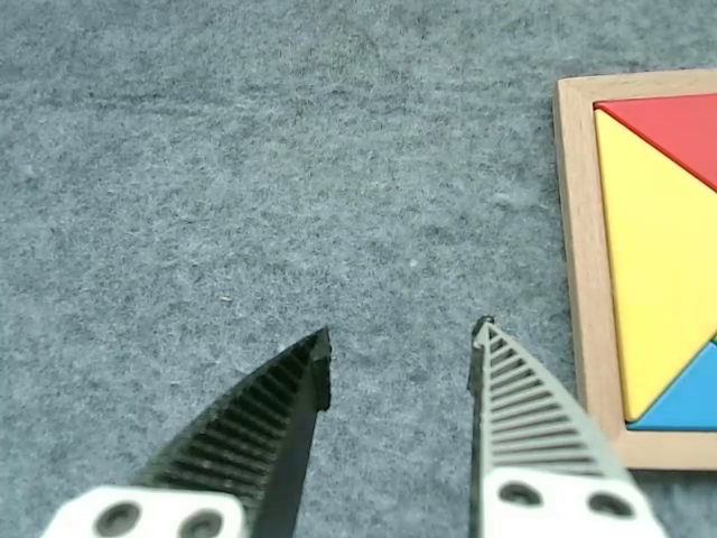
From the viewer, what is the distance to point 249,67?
202 millimetres

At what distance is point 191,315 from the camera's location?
18.2 cm

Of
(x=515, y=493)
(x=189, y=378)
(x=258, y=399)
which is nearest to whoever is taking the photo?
(x=515, y=493)

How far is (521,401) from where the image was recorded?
9.0 centimetres

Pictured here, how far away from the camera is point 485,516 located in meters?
0.066

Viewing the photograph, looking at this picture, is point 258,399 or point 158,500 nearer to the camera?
point 158,500

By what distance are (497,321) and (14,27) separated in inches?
9.47

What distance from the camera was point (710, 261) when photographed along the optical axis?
149mm

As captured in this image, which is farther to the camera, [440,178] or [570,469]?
[440,178]

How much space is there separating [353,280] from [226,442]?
0.302 feet

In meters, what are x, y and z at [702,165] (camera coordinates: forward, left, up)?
(0.156, -0.106, 0.032)

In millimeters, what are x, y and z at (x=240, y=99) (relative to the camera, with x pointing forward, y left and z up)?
(199, 46, 66)

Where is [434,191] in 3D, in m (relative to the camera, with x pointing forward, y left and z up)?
(0.178, -0.027, 0.027)

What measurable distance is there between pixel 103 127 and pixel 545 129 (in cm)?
17.1

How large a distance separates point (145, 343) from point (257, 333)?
42 mm

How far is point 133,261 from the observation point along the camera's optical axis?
0.625ft

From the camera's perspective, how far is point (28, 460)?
179mm

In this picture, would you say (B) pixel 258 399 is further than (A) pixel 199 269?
No

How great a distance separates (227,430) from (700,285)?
13.8 centimetres

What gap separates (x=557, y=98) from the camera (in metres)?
0.172

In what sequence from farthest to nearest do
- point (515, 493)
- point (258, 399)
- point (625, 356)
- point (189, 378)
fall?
point (189, 378) → point (625, 356) → point (258, 399) → point (515, 493)

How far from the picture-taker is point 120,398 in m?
0.179

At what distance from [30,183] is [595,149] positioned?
0.697 ft
